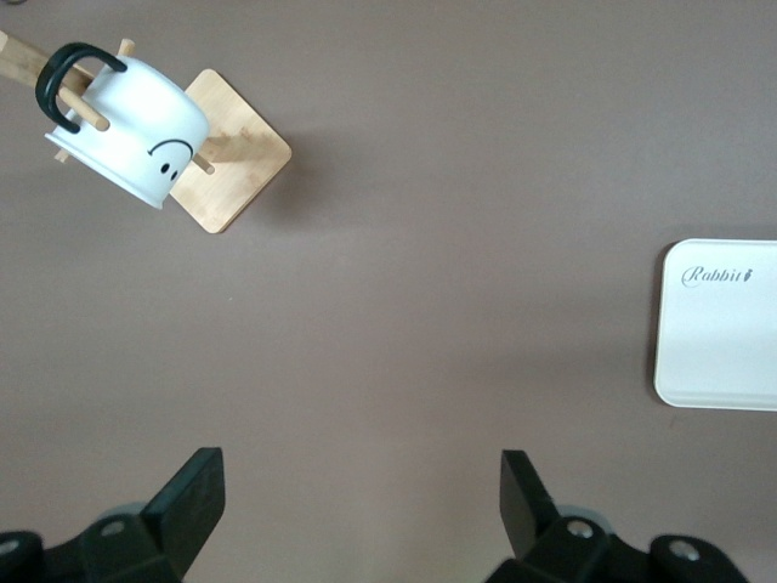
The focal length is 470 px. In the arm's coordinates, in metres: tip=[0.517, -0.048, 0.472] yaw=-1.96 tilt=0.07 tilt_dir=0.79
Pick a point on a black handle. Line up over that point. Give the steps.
Black handle: at (71, 54)
Where the gripper would land: (409, 320)
Error right in the image ~ -0.210 m
Error up in the image ~ 0.221 m
Image right, in the arm's axes = (cos(yaw), sin(yaw)) = (cos(-1.96), sin(-1.96)) = (-0.379, -0.925)
Image up, in the arm's axes = (-sin(yaw), cos(yaw)) = (0.925, -0.379)
Move = error right * image right + error up * image up = -0.210 * (-0.379, -0.925) + 0.221 * (0.925, -0.379) = (0.284, 0.110) m
Goal = tip + move = (0.517, -0.048) + (0.284, 0.110) = (0.801, 0.062) m
Length of the move = sqrt(0.284**2 + 0.110**2) = 0.305 m
Lined up to begin with (within 0.02 m)? 0.305 >= 0.02, so no
